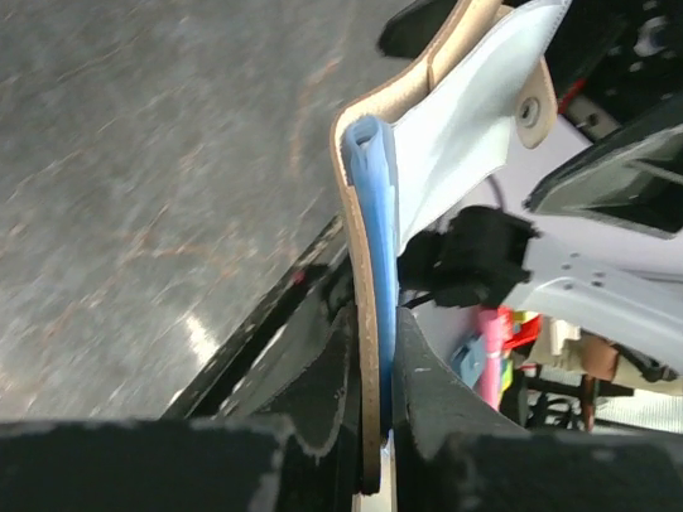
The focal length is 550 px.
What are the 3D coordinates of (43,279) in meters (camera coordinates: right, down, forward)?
(-0.140, 0.011, 0.269)

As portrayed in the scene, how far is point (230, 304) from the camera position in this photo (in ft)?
1.251

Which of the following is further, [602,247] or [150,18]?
[602,247]

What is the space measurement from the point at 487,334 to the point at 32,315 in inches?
28.40

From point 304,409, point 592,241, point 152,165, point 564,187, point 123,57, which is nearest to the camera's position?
point 304,409

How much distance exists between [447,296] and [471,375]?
37.6cm

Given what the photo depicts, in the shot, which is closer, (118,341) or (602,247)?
(118,341)

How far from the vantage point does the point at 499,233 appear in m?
0.471

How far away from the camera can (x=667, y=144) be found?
0.570 ft

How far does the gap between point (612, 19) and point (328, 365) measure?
20.0 cm

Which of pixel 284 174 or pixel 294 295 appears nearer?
pixel 284 174

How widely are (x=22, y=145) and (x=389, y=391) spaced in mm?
232

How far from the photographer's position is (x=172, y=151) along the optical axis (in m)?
0.326

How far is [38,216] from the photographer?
0.865 ft

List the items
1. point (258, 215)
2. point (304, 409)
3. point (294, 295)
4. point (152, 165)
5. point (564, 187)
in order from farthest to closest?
1. point (294, 295)
2. point (258, 215)
3. point (152, 165)
4. point (564, 187)
5. point (304, 409)

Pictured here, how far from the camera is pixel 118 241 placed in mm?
301

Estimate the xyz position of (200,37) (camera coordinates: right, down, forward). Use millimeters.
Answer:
(-85, -132, 334)

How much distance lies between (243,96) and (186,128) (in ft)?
0.188

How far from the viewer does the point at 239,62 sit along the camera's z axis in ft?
1.202

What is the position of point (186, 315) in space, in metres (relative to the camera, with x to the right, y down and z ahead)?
(-0.096, 0.037, 0.349)

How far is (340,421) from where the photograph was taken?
7.4cm

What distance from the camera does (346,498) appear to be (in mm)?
50

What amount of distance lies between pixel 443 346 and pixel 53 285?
56.5 cm
